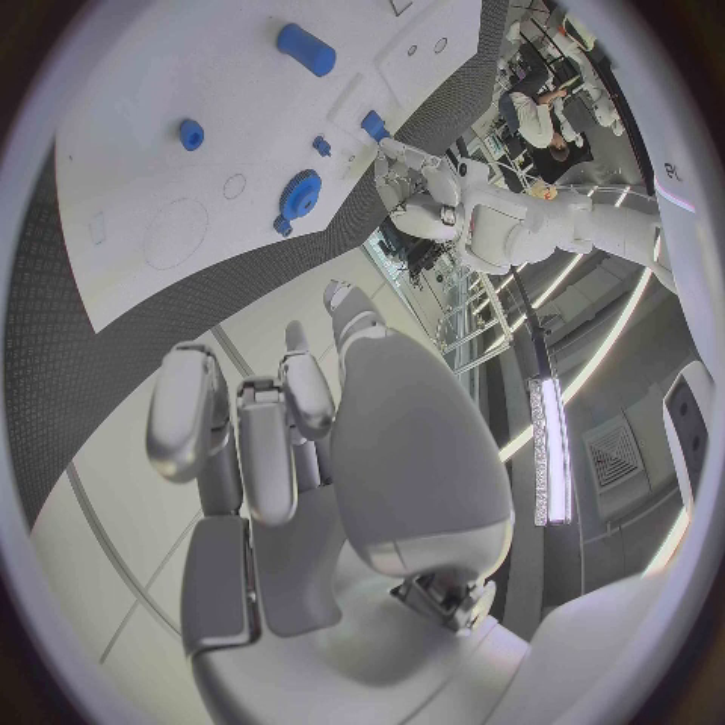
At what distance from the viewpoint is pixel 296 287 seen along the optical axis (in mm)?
1133

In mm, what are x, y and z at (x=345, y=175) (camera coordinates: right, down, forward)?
(-17, -243, 278)

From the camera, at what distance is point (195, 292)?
212mm

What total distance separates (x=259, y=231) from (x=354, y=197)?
23.1 cm

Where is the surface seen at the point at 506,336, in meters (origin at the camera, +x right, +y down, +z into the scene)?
(1.022, -0.147, 1.153)

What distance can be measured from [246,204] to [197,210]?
0.201 ft

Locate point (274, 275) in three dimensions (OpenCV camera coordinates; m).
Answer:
(-0.172, -0.148, 0.396)

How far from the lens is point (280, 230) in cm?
24.7

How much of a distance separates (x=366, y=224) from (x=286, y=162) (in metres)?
0.483

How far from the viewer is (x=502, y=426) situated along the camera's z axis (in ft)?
6.839

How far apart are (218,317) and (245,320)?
2.313 feet

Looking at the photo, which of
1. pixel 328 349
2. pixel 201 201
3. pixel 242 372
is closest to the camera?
pixel 201 201

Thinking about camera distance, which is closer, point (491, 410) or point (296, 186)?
point (296, 186)

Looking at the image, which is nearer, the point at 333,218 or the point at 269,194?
the point at 269,194

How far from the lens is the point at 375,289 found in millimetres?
1361

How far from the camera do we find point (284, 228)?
0.247 m

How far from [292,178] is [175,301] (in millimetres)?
185

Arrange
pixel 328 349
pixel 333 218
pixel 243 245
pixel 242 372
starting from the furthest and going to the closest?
pixel 328 349
pixel 242 372
pixel 333 218
pixel 243 245

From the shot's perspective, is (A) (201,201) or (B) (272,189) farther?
(B) (272,189)

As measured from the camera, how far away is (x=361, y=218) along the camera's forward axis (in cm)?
52.3

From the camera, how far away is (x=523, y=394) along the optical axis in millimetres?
2038

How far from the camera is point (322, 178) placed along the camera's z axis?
245mm

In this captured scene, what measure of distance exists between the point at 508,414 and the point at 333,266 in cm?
246.6
